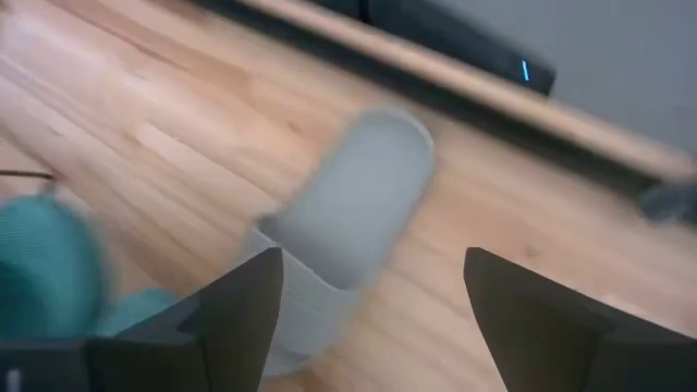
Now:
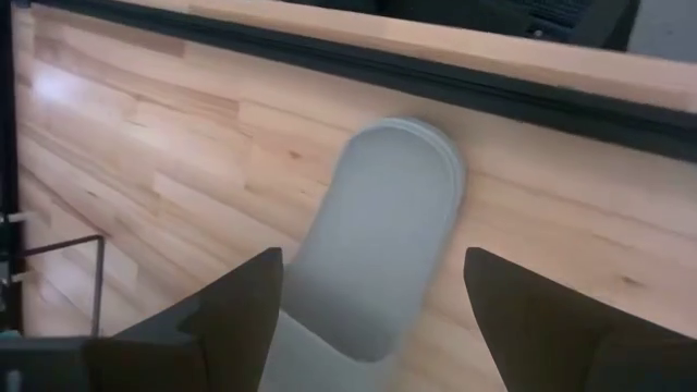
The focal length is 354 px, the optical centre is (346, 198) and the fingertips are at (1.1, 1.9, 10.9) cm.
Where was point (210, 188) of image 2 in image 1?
[199, 144]
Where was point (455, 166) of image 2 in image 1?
[432, 157]
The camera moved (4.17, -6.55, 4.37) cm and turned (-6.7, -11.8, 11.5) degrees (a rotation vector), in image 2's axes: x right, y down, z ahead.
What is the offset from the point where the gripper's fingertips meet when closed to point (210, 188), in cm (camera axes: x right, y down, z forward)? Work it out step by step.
Same point in image 1: (199, 144)
Lens distortion: small
Corrected for the turn = (199, 144) rotated by (6.7, 11.8, -11.5) degrees = (265, 128)
Parallax in y = 128 − 188 = -60 px
Pixels from centre = 128 − 198 = -70 px
Depth = (focal length × move down − pixels from centre × move ahead) ÷ parallax = (354 × (-6.55) − (-70) × 4.37) ÷ (-60) = (-2318.7 − (-305.9)) ÷ (-60) = -2012.8 ÷ (-60) = 33.5 cm
Right of the camera = (x − centre x) × depth ÷ focal length = (210 − 346) × 33.5 ÷ 354 = -12.9 cm
Down from the camera = (y − centre y) × depth ÷ focal length = (188 − 198) × 33.5 ÷ 354 = -0.9 cm
Offset = (right, down, depth) − fingertips = (-12.9, -0.9, 33.5) − (1.1, 1.9, 10.9) = (-14.0, -2.8, 22.6) cm
Between the fingers? no
